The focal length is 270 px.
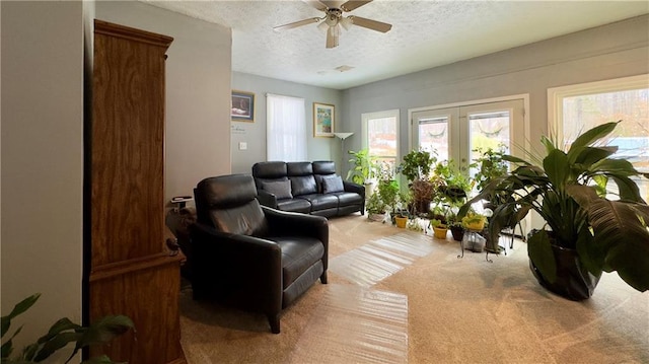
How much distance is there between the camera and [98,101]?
122cm

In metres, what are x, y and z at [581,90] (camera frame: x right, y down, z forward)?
(3.00, -1.07, 3.20)

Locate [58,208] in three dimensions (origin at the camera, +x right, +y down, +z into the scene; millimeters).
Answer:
(-1040, 103, 1072)

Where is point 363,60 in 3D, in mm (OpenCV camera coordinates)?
(595, -1853, 4180)

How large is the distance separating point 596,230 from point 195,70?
352 centimetres

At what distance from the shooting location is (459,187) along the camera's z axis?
12.0 ft

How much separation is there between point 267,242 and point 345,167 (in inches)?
186

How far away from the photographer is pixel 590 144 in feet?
7.00

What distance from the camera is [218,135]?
3.08 meters

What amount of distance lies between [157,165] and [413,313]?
73.9 inches

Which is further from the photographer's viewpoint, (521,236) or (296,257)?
(521,236)

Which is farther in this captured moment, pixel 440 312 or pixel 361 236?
pixel 361 236

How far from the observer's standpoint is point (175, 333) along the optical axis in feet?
4.69

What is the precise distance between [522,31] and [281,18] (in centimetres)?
277

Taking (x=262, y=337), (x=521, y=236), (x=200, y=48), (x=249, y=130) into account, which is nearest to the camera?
(x=262, y=337)

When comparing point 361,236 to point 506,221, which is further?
point 361,236

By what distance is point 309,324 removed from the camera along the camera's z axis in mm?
1829

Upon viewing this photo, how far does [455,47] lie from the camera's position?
12.0ft

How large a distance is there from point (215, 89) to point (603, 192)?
3.66m

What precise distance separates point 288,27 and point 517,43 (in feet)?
9.92

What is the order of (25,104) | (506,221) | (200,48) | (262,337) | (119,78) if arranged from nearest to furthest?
(25,104) → (119,78) → (262,337) → (506,221) → (200,48)

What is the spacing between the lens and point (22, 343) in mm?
1037

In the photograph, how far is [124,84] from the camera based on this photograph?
1273 millimetres
